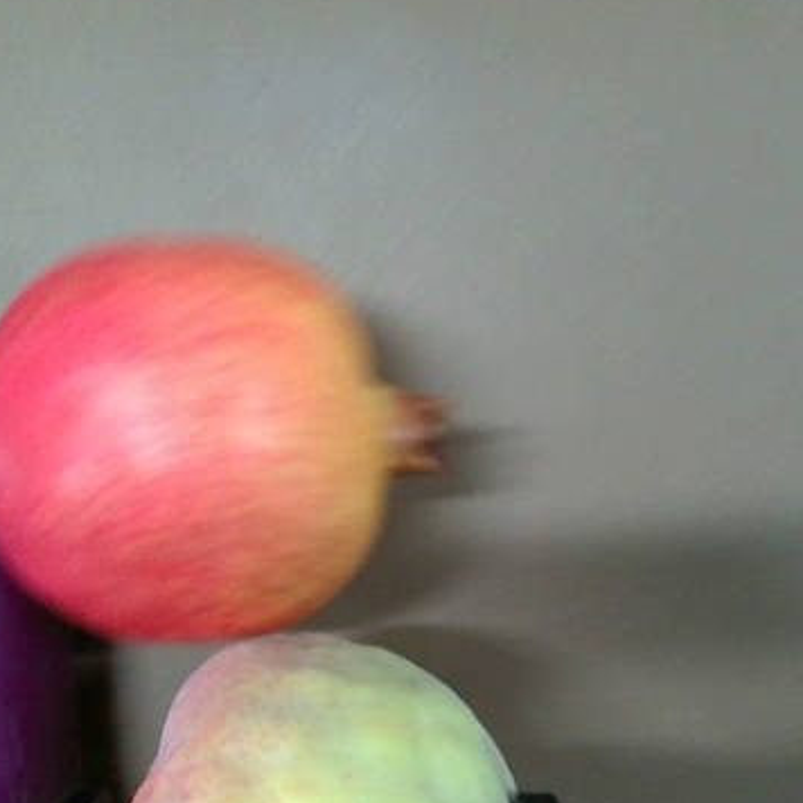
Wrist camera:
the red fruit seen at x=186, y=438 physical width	7.7 cm
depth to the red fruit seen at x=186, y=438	13.9 cm
